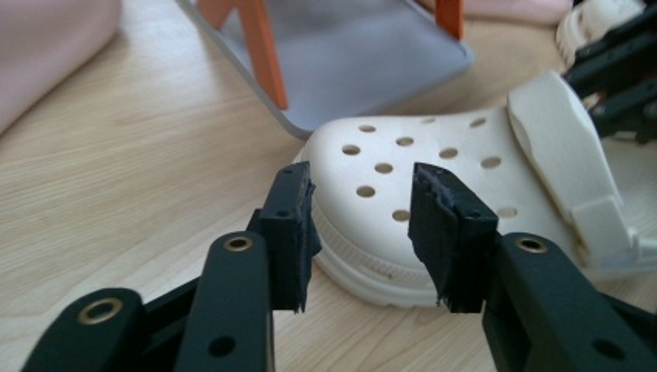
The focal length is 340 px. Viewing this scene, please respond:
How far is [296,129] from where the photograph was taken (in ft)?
0.849

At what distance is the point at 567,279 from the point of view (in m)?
0.062

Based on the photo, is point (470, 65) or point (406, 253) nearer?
point (406, 253)

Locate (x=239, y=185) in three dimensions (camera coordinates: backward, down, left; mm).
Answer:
(-232, -1, 62)

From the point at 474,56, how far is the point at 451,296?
1.263ft

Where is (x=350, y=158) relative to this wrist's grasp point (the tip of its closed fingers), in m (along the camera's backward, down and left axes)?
(-0.087, -0.018, -0.003)

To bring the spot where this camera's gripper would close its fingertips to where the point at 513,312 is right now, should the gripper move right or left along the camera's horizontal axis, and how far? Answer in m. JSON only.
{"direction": "right", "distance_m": 0.029}

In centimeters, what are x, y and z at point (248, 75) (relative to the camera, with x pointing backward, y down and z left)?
(-27.8, -9.2, 6.6)

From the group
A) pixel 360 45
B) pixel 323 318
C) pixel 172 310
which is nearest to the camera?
pixel 172 310

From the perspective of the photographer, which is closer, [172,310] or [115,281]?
[172,310]

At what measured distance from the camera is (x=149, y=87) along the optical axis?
260 millimetres

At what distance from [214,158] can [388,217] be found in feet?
0.433

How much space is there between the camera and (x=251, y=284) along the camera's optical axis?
62 mm

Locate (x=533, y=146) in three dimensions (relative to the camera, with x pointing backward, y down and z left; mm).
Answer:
(-166, -20, -102)

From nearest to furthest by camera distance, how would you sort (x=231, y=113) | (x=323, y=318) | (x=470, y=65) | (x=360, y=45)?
(x=323, y=318) < (x=231, y=113) < (x=360, y=45) < (x=470, y=65)

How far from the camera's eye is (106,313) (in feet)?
0.188

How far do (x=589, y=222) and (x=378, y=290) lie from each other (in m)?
0.109

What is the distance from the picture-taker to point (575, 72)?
0.202 m

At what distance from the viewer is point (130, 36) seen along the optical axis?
285mm

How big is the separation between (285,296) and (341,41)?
1.006 ft

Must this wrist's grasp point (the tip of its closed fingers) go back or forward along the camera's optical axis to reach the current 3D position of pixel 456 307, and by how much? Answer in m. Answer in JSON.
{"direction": "back", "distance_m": 0.028}

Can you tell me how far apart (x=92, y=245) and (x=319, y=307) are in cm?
13.6

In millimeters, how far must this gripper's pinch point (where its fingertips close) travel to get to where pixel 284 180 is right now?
28

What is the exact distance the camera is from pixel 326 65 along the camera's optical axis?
309 mm

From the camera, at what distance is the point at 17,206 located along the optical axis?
19.2cm

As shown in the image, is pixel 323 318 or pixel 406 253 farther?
pixel 323 318

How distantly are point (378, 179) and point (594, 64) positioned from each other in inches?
5.66
